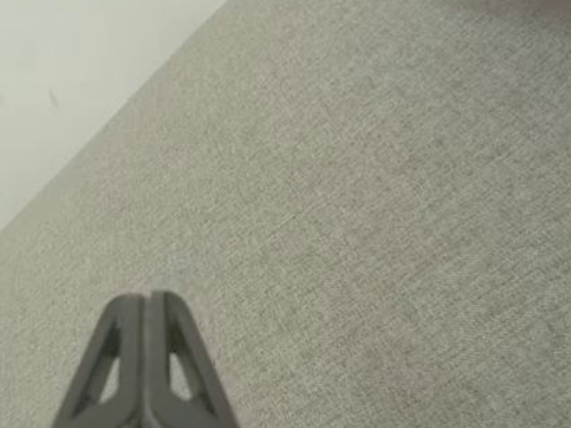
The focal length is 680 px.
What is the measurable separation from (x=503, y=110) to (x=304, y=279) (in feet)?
0.29

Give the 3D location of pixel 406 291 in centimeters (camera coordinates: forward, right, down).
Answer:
(22.4, 3.8, 2.5)

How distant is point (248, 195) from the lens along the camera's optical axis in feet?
1.05

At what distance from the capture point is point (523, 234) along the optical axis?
0.699 ft

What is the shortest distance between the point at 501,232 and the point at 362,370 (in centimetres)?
5.8

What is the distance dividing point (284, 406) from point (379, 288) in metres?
0.05

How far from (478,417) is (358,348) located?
0.05m

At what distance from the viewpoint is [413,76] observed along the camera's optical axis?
0.968ft

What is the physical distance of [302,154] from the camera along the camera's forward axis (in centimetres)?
31.3

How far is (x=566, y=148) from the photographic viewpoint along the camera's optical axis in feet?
0.73

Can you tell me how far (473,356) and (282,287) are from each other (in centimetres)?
8.5

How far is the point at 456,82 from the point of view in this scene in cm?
27.5

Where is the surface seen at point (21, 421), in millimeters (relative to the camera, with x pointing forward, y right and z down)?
(311, -129, 101)

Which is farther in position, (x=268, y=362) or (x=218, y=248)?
(x=218, y=248)

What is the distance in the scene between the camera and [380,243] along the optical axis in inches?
9.65

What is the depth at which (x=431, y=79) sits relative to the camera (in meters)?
0.28

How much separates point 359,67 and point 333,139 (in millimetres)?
42

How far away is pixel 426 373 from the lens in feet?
0.67

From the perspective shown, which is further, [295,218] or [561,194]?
[295,218]

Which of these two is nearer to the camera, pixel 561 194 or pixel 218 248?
pixel 561 194

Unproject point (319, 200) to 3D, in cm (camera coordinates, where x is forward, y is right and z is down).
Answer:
(28.2, 1.3, -0.5)
